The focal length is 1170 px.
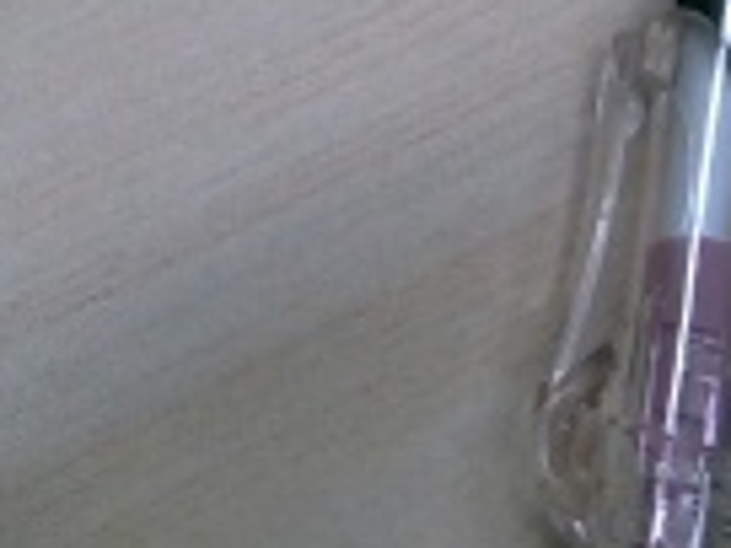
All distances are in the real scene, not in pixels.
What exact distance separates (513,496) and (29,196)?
5.2 cm

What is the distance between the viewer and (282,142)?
11.3 cm

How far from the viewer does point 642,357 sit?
0.106m

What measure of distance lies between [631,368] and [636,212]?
0.051 ft

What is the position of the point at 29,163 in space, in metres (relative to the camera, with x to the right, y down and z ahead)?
(-0.032, -0.011, 0.109)

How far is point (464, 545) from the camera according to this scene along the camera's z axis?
10.2 centimetres

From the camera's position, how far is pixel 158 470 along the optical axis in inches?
3.98

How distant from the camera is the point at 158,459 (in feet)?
0.332

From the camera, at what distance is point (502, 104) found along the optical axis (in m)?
0.117

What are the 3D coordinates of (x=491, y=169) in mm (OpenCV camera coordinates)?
(12, -10, 114)

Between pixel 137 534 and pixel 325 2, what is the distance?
0.183 ft

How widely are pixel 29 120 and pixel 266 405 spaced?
0.119 feet

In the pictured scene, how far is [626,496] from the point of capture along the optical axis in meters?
0.101

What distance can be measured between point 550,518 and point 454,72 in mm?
44

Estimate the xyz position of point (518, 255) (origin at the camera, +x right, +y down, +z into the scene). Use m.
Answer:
(0.014, -0.002, 0.112)

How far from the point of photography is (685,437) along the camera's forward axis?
4.01 inches

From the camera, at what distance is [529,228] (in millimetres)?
113
